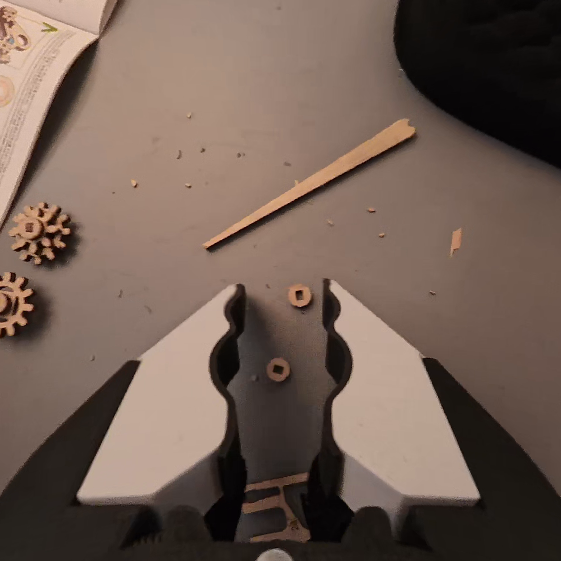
* **nearer the camera, the surface at (498,503) or the wooden splinter at (310,185):** The surface at (498,503).
* **depth to the surface at (123,453):** 6.8 cm.
* **farther from lens, the surface at (178,257) or the surface at (113,417):** The surface at (178,257).
* **nearer to lens (the surface at (158,211) / the surface at (431,352)):** The surface at (431,352).
* **distance between the surface at (158,211) and the wooden splinter at (310,185):** 7.1 cm.
* **depth of the surface at (340,32):** 18.2 cm.
